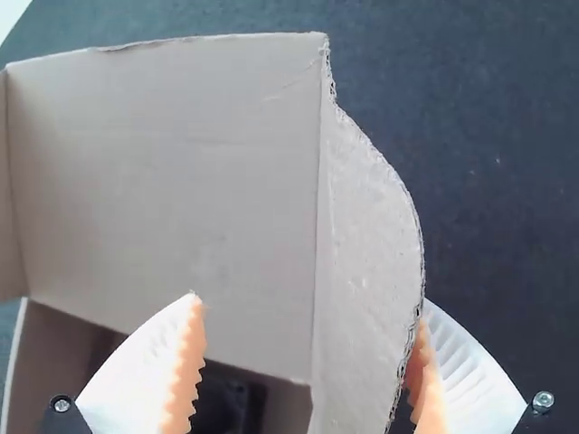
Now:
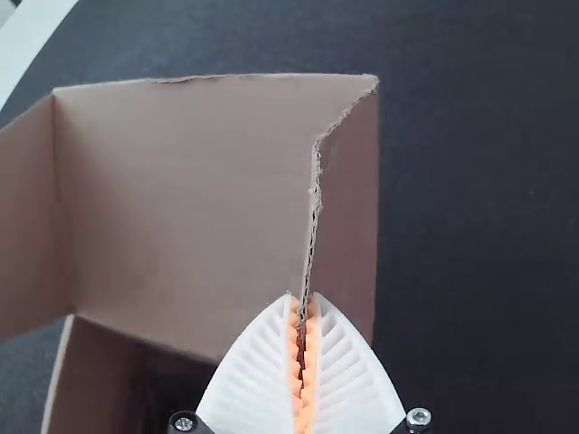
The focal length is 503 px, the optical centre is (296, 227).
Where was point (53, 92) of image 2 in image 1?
[6, 67]
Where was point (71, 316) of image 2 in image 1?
[25, 299]
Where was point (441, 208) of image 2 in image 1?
[412, 178]
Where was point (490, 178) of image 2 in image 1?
[465, 147]
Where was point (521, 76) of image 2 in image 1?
[499, 41]
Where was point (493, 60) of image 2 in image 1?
[470, 25]
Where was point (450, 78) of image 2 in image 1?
[424, 43]
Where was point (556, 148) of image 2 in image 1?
[537, 117]
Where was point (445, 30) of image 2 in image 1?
out of view
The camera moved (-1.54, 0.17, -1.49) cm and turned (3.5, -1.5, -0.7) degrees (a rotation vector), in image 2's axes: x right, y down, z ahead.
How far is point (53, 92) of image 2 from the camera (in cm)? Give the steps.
Same point in image 1: (6, 67)
Lens distortion: too large to triangulate
Depth by eye ~ 21.7 cm
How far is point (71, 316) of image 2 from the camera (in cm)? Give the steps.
Same point in image 1: (25, 299)
Lens distortion: too large to triangulate
Depth by eye ~ 24.7 cm
